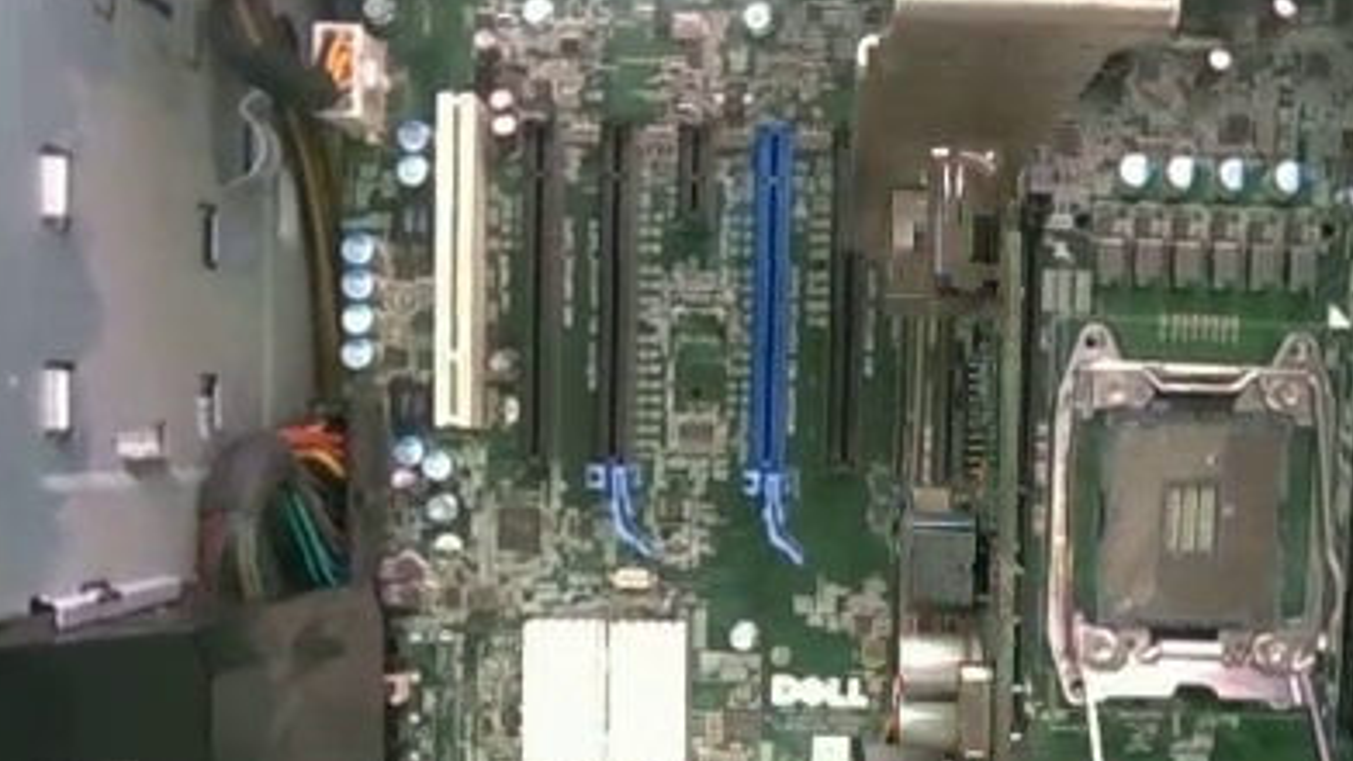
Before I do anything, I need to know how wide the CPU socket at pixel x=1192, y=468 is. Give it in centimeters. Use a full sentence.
The CPU socket at pixel x=1192, y=468 has a width of 7.7 cm.
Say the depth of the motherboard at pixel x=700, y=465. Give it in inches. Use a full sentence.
The camera sees the motherboard at pixel x=700, y=465 at a depth of 14.5 in.
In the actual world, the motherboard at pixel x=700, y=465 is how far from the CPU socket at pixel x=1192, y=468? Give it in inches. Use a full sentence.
In the real scene, the motherboard at pixel x=700, y=465 and the CPU socket at pixel x=1192, y=468 are separated by 5.2 in, point to point.
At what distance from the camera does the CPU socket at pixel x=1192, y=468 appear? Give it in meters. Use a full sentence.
Seen from the camera, the CPU socket at pixel x=1192, y=468 lies at a depth of 0.370 m.
